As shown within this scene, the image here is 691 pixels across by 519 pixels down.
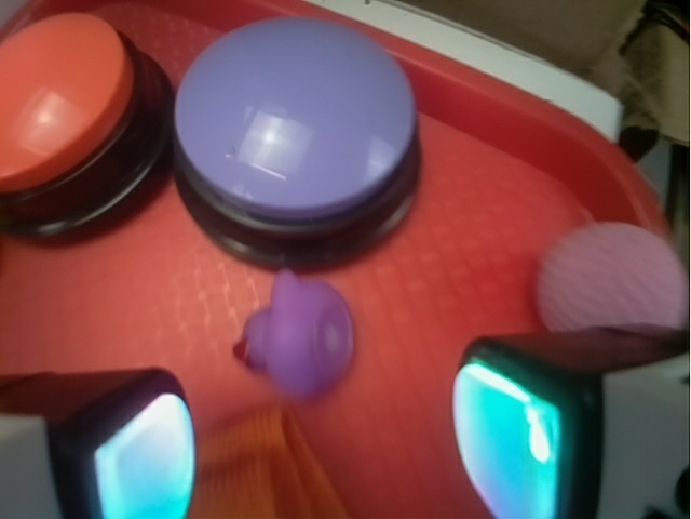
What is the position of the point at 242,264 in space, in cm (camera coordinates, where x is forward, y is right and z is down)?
(12.4, -3.0, 0.0)

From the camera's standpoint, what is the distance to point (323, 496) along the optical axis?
0.321 feet

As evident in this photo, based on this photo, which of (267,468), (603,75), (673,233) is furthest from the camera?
(603,75)

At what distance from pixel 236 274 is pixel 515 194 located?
10.8 cm

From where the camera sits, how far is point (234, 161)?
3.77 inches

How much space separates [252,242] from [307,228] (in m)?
0.019

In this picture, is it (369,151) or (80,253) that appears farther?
(80,253)

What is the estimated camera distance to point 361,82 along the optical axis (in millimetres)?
104

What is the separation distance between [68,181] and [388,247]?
106 millimetres

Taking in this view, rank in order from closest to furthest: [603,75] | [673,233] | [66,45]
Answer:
[66,45]
[673,233]
[603,75]

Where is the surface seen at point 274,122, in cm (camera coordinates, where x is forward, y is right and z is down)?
(9.8, -1.5, -3.9)

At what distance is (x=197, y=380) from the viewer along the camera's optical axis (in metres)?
0.112

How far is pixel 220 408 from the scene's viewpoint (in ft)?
0.360

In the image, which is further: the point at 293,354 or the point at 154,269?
the point at 154,269

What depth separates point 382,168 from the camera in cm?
9.8

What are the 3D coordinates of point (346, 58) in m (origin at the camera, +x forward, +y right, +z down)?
(0.107, 0.005, -0.063)

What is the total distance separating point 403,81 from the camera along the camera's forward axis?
0.106 metres

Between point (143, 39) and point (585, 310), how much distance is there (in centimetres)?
20.4

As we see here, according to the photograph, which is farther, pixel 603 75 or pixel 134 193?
pixel 603 75

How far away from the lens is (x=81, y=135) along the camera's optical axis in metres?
0.102

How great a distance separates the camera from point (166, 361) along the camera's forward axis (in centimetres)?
11.3

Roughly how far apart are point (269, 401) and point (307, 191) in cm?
6.5

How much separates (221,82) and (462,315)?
0.346ft
